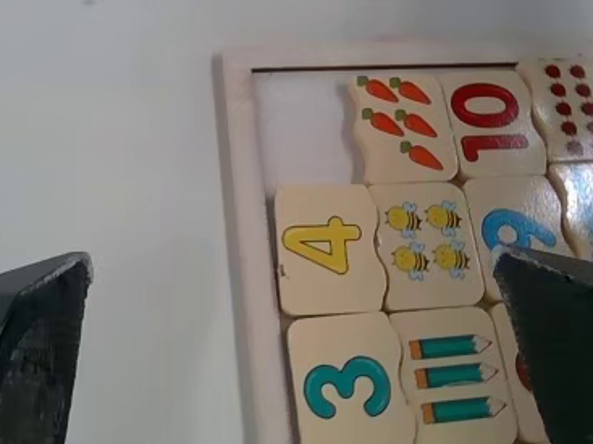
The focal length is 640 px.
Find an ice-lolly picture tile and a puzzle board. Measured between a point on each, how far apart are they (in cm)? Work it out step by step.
Ice-lolly picture tile: at (328, 265), depth: about 17.0 cm
Puzzle board: at (398, 157), depth: about 18.3 cm
Gap in the image plane: about 3.7 cm
Depth gap = 18.3 - 17.0 = 1.3 cm
Distance = sqrt(gap in the image plane^2 + depth gap^2) = sqrt(3.7^2 + 1.3^2) = 3.9 cm
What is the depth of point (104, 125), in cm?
18.2
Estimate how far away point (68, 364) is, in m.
0.09
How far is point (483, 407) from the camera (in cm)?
15.9
